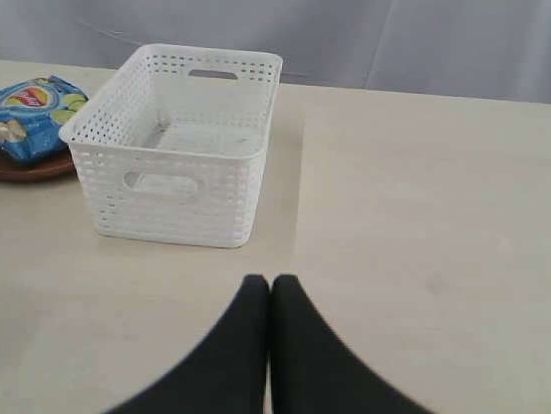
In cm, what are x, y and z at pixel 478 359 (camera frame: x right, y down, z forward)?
(13.0, 9.7, 32.7)

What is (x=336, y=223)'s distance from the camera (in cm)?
42.9

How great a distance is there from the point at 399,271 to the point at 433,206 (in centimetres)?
10.3

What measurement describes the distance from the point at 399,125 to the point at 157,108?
0.929 ft

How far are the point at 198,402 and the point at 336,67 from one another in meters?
0.985

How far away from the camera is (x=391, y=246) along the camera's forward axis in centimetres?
41.0

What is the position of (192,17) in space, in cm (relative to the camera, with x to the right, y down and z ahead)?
(-16.2, -37.2, 94.9)

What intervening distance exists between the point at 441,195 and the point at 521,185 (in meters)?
0.087

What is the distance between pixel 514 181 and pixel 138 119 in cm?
38.1

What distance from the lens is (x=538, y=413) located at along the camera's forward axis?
0.300 meters

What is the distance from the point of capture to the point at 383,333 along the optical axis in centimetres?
33.7

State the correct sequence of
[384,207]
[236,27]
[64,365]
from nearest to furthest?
[64,365]
[384,207]
[236,27]

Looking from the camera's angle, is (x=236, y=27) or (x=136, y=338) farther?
(x=236, y=27)

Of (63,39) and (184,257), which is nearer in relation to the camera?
(184,257)

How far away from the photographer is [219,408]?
63mm

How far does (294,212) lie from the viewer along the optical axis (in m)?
0.435

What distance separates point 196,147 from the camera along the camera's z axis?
515 mm

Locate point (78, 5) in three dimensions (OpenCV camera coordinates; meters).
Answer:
(-0.388, -0.396, 0.945)

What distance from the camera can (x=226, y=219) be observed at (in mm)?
368

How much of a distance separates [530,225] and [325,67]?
2.090ft

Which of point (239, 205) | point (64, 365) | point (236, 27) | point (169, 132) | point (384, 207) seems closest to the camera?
point (64, 365)

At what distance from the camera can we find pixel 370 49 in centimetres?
96.3

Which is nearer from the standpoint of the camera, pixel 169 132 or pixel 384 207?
pixel 384 207
